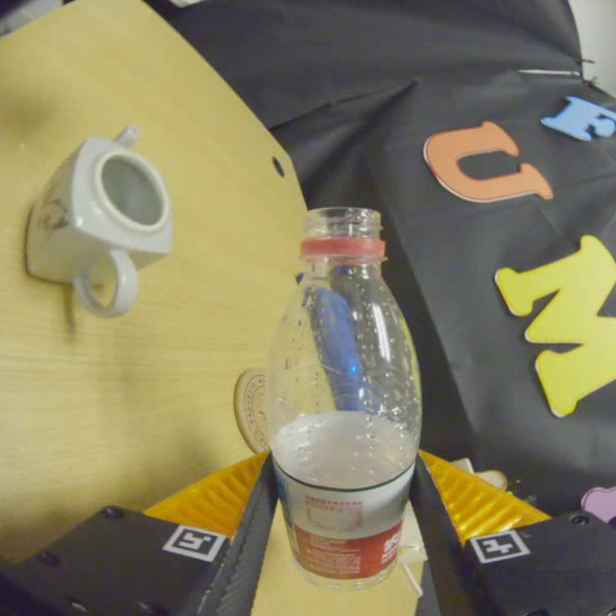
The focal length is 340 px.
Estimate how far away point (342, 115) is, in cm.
97.6
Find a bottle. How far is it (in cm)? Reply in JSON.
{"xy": [345, 396], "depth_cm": 10.1}
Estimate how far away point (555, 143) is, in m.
0.792
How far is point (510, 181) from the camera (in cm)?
76.4
